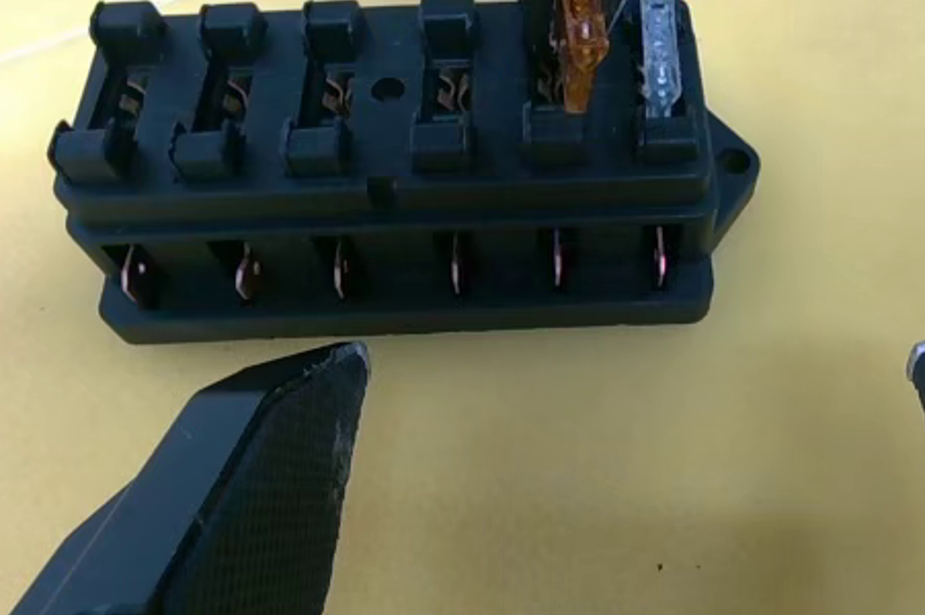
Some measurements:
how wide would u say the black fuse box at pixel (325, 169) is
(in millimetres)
Approximately 46mm.

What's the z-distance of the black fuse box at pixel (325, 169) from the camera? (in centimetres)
Roughly 10.2cm from the viewpoint.

